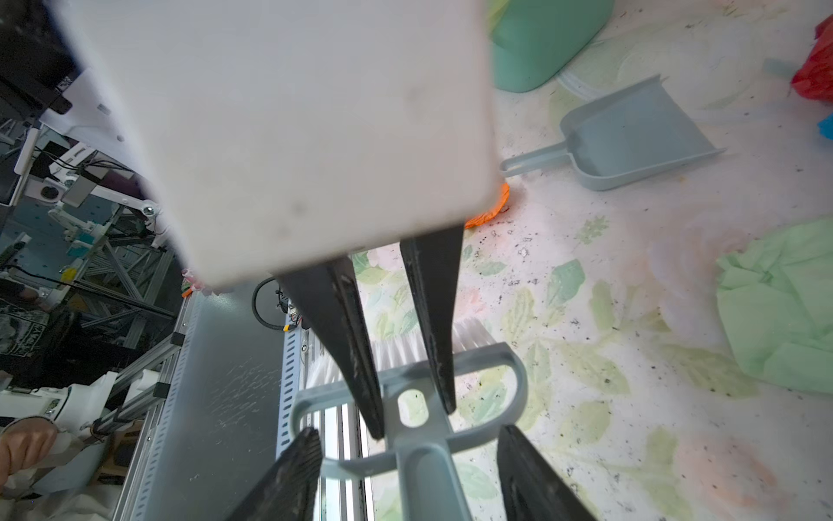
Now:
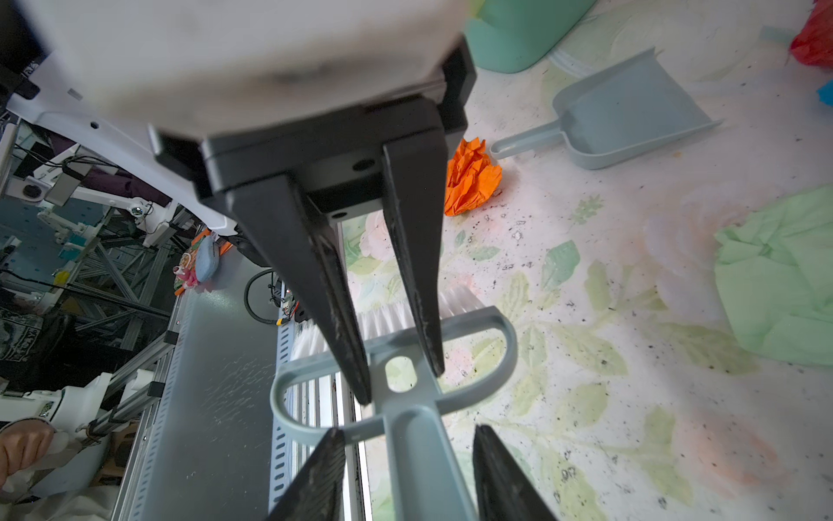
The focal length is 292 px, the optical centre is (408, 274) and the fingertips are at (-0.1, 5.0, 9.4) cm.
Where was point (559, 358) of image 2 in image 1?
[563, 375]
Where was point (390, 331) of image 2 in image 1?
[403, 364]
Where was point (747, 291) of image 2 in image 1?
[748, 317]
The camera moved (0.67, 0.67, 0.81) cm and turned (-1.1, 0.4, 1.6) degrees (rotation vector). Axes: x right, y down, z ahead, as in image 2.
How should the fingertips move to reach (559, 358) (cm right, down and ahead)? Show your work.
Match in image 1: (563, 375)
Lens distortion: small
With the camera's turn undone = (563, 375) rotated by (1.1, -0.4, -1.6) degrees = (562, 364)
Disparity in y = 364 − 358 = 6 px, too small to triangulate
Depth ≈ 25.3 cm
Right of the camera ≈ 13.1 cm
Down from the camera ≈ 6.7 cm
Offset = (right, down, depth) − fingertips = (13.1, 6.7, 25.3) − (-0.1, 5.0, 9.4) = (13.2, 1.7, 15.9) cm
Is that point where the fingertips would close? no
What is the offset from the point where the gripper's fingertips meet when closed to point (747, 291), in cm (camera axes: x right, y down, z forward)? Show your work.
Match in image 1: (748, 317)
Lens distortion: small, but non-square pixels can throw off triangulation
Depth ≈ 19.8 cm
Right of the camera ≈ 23.1 cm
Down from the camera ≈ 1.0 cm
Offset = (right, down, depth) − fingertips = (23.1, 1.0, 19.8) − (-0.1, 5.0, 9.4) = (23.2, -4.0, 10.4) cm
Is that point where the fingertips would close? no
